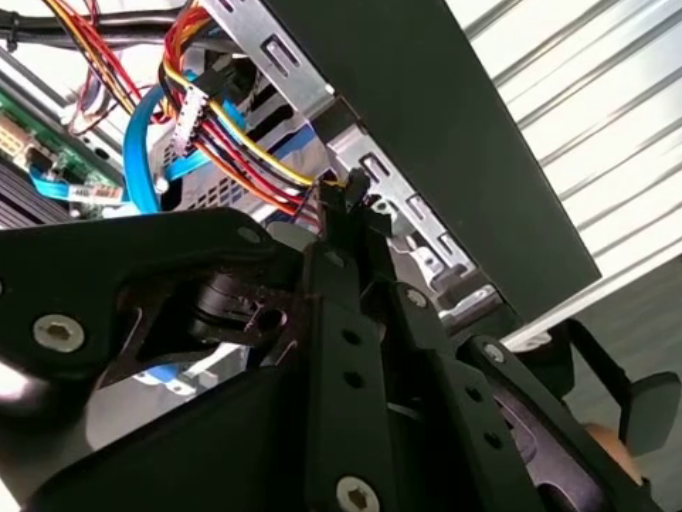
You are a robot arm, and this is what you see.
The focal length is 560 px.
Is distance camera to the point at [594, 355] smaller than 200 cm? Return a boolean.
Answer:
true
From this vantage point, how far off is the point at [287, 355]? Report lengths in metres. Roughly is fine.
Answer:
Around 0.10 m.
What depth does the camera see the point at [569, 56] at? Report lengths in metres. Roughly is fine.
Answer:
Roughly 0.36 m.
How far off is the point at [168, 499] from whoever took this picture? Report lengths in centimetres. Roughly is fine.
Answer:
6 cm from the camera.
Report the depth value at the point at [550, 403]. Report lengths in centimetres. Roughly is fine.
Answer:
Its depth is about 11 cm.
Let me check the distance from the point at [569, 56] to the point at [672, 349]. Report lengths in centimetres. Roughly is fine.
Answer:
approx 181 cm
